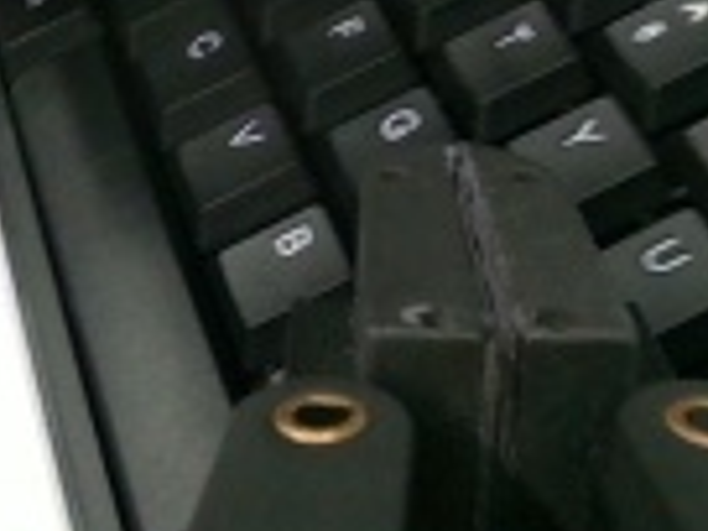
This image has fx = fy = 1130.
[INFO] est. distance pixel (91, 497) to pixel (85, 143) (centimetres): 5.1
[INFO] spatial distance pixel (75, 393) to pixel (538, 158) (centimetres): 6.5
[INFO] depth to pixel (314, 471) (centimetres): 6.3
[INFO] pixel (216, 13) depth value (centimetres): 16.5
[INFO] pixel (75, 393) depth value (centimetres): 14.4
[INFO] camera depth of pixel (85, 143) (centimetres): 16.0
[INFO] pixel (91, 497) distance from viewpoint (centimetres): 13.7
